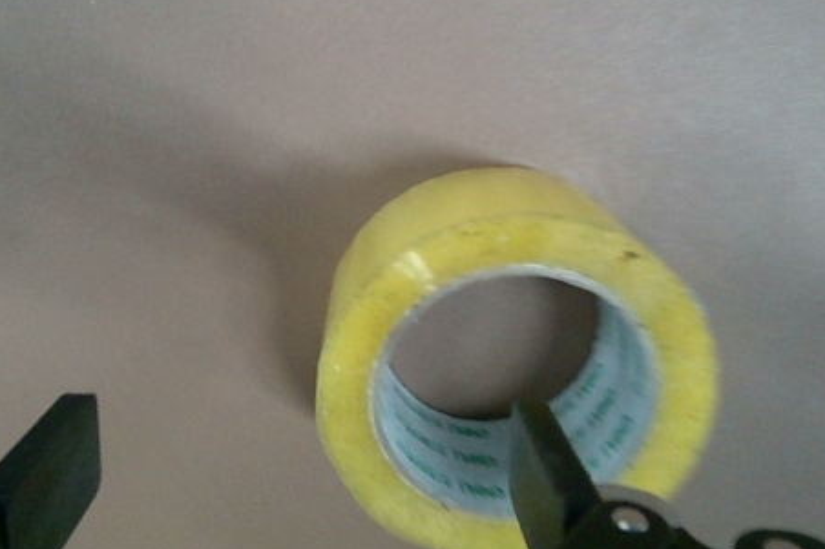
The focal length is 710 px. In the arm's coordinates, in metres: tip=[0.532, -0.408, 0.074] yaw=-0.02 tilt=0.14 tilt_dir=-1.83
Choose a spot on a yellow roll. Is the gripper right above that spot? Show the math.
Yellow roll: pixel (424, 469)
Where the gripper would land: (315, 383)
Gap right in the image ≈ 0.030 m
Gap up in the image ≈ -0.033 m
Image right, in the arm's axes = (cos(yaw), sin(yaw)) = (cos(-0.02), sin(-0.02)) = (1.000, -0.020)
Image up, in the arm's axes = (-sin(yaw), cos(yaw)) = (0.020, 1.000)
Move = gap right × image right + gap up × image up = 0.030 × (1.000, -0.020) + (-0.033) × (0.020, 1.000) = (0.029, -0.034) m
Goal = tip + move = (0.532, -0.408) + (0.029, -0.034) = (0.561, -0.442) m
Length of the move = √(0.029² + (-0.034)²) = 0.045 m
Lined up (within 0.02 m)? 0.045 ≥ 0.02, so no
